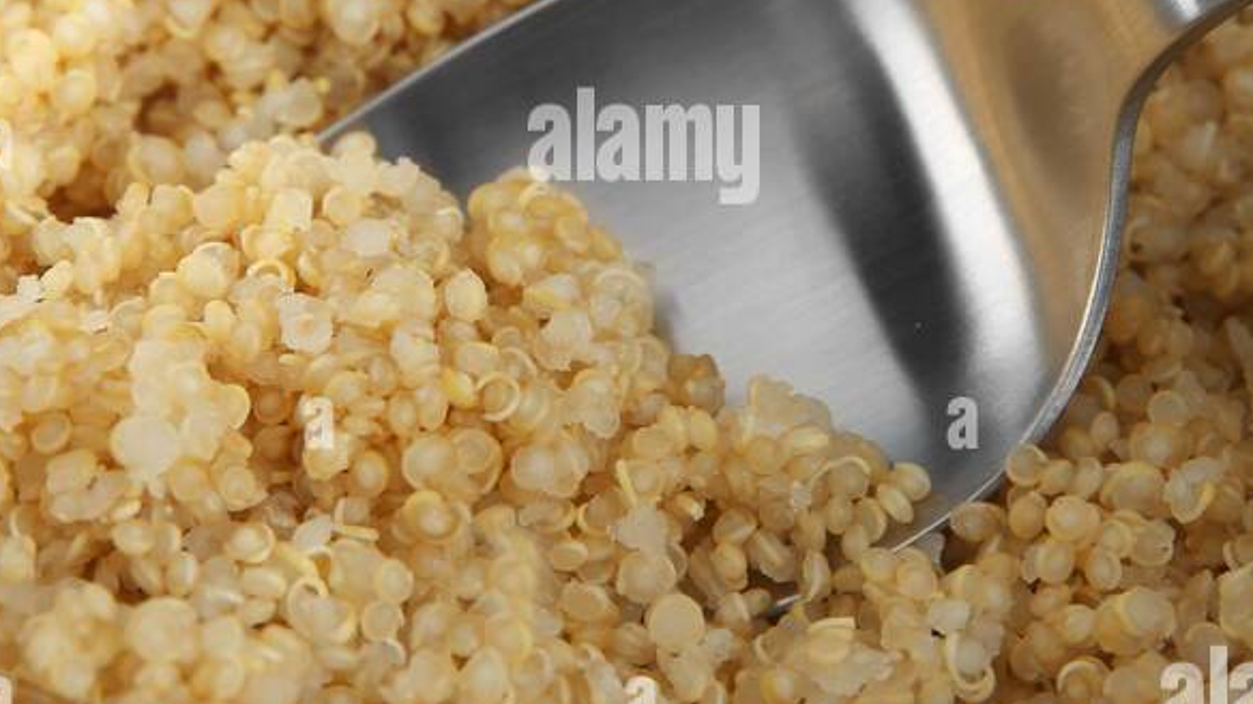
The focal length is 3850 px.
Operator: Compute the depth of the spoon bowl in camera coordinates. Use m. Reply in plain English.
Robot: Looking through the camera, the spoon bowl is about 0.269 m away.
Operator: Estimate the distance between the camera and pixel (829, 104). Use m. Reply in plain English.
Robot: The photo places pixel (829, 104) at a depth of 0.271 m.
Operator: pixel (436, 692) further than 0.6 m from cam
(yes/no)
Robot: no
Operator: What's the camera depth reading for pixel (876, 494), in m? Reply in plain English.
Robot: From where the picture was taken, pixel (876, 494) is about 0.259 m away.
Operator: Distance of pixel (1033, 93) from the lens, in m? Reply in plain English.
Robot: Pixel (1033, 93) is at a depth of 0.265 m.
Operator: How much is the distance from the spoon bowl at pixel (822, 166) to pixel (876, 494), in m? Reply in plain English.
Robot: Measured in 3D, the distance from the spoon bowl at pixel (822, 166) to pixel (876, 494) is 0.025 m.
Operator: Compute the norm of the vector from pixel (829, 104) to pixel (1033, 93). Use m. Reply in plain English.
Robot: The distance from pixel (829, 104) to pixel (1033, 93) is 0.015 m.
